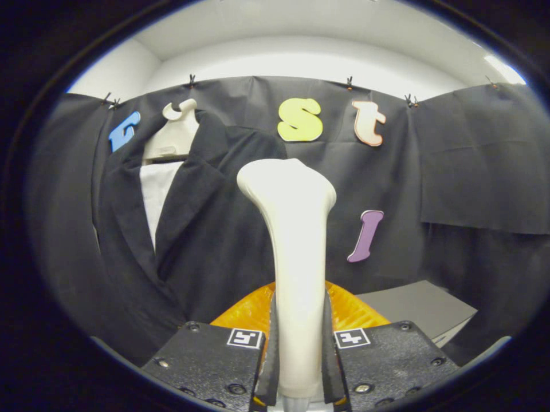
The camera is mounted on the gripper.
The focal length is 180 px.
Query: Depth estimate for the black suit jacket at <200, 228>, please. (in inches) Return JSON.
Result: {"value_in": 10.6}
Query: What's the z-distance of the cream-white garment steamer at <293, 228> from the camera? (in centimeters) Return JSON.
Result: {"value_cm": 11.9}
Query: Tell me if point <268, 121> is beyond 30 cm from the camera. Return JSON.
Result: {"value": true}
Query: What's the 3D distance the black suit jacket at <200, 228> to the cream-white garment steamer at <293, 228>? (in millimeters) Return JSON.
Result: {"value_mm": 200}
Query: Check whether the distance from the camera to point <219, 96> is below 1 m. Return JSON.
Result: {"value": true}
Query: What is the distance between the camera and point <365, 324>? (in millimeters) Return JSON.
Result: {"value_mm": 66}
